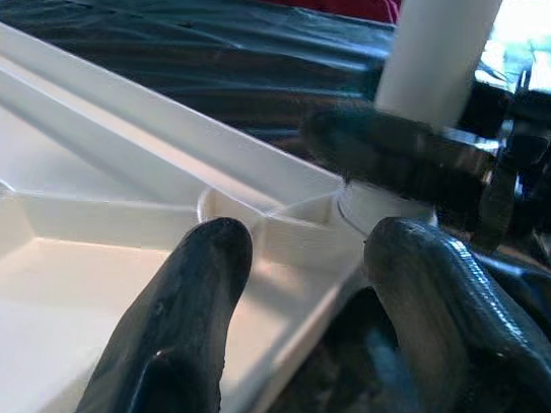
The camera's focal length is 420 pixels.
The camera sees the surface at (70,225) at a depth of 178 mm.
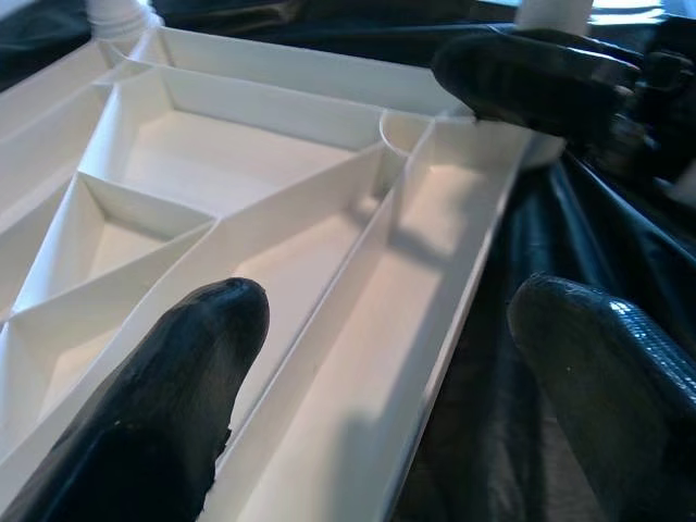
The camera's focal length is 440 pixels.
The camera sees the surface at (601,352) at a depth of 72 mm.
